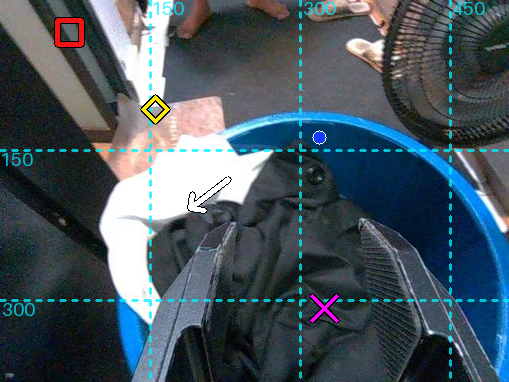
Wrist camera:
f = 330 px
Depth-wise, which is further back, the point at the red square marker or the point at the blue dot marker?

point at the red square marker

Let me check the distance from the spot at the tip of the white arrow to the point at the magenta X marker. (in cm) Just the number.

14.6

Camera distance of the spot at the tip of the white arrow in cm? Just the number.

27.6

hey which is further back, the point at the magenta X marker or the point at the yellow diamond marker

point at the yellow diamond marker

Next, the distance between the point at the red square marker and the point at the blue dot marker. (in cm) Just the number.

79.1

